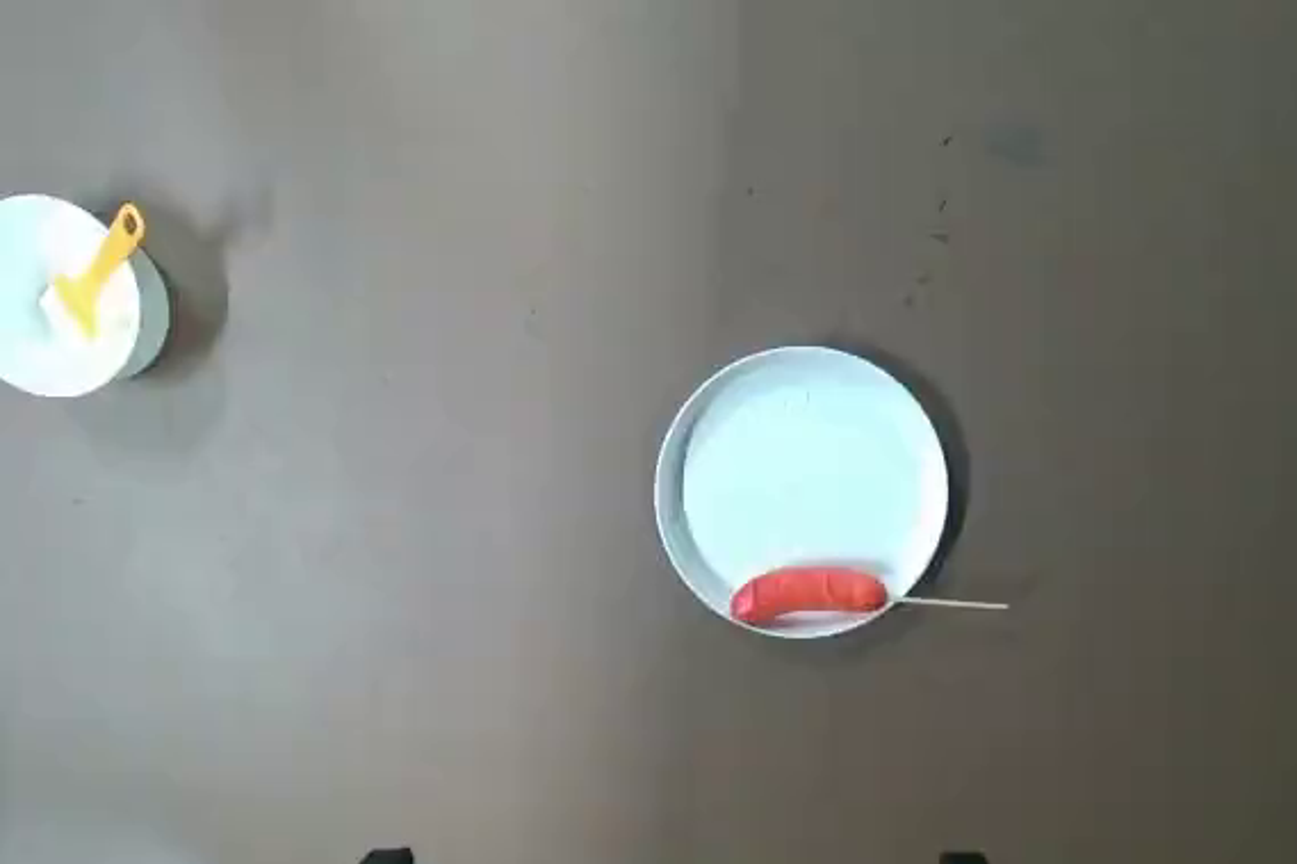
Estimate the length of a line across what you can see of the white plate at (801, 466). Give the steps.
Real size ≈ 18.3 cm
Edge pixels: (656, 496), (943, 458)
Size in the image = √((943 - 656)² + (496 - 458)²) = 290 px
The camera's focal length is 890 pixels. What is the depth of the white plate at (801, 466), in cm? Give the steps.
Distance = focal length · real size / size in the image = 890 · 18.3 / 290 = 56.2 cm
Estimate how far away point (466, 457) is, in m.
0.579
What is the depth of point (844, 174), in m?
0.537
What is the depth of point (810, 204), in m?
0.541
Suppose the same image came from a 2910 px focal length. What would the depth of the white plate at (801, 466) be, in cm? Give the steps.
Distance = focal length · real size / size in the image = 2910 · 18.3 / 290 = 183.6 cm
